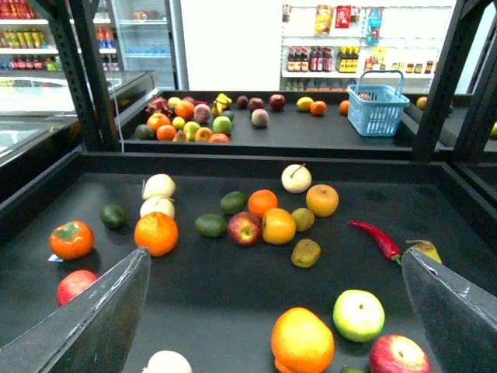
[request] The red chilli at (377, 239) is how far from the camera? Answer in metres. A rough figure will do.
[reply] 0.76 metres
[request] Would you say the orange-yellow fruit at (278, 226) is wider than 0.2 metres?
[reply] no
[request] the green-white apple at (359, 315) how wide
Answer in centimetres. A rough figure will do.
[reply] 9 centimetres
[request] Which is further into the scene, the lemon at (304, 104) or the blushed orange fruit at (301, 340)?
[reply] the lemon
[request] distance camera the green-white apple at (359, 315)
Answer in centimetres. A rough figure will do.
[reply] 51 centimetres
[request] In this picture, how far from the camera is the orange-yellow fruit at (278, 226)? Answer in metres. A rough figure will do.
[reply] 0.73 metres
